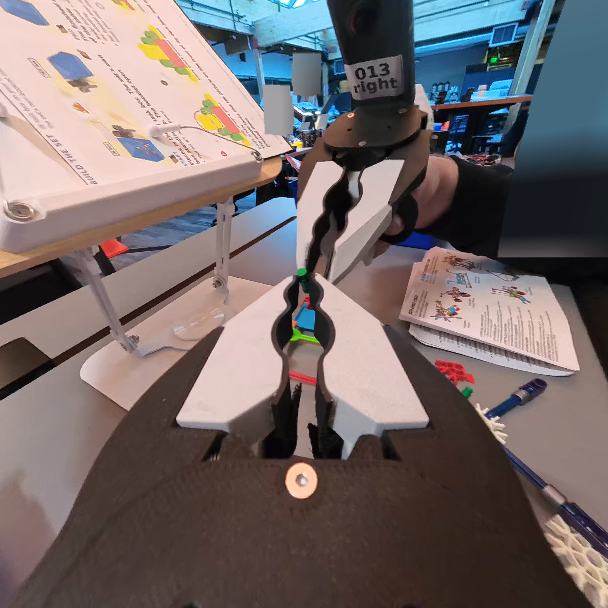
The camera sees the point at (480, 544) at a depth of 0.042 m.
The difference in camera distance, the point at (43, 351) minus the point at (1, 215), is 0.187 m.
The camera is separated from the point at (359, 253) by 0.159 m.
The distance of the point at (43, 351) from the point at (205, 86) is about 0.366 m.
Checking the point at (75, 452) against the point at (205, 86), the farther from the camera turns out to be the point at (205, 86).
